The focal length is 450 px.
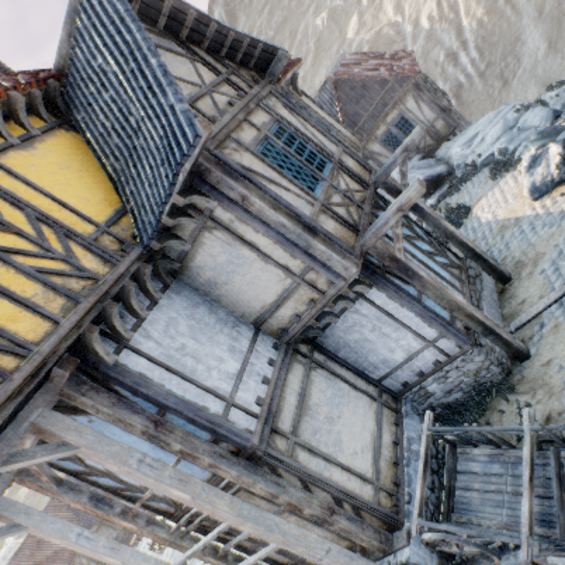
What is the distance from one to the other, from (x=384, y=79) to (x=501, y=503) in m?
18.9

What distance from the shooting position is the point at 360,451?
789 cm

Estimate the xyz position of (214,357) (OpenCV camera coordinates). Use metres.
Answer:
(-1.10, 1.27, 7.61)

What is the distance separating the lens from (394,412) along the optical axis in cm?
920

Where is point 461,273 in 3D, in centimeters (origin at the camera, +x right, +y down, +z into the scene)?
(422, -21, 1015)

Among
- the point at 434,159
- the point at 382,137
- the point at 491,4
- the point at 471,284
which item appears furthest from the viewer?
the point at 491,4

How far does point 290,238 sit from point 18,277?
369cm

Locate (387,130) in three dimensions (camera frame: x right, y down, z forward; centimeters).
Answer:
(509, -721, 2160)

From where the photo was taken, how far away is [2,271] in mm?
5966

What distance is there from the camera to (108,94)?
25.9 ft

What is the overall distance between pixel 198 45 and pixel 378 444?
8.38 meters

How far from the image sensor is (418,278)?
7816mm

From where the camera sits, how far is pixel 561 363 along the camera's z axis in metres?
7.47

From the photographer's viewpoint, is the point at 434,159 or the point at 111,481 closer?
the point at 111,481

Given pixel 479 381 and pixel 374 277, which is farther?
pixel 479 381

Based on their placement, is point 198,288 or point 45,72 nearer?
point 198,288

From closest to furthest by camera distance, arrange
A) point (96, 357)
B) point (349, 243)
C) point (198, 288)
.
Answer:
point (96, 357), point (349, 243), point (198, 288)

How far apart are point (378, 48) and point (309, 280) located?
191 ft

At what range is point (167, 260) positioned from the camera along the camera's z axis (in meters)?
8.10

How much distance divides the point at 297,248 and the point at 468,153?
1247 cm

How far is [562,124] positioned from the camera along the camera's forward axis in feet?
39.4

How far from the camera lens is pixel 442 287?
791 cm

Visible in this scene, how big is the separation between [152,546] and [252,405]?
1171 cm
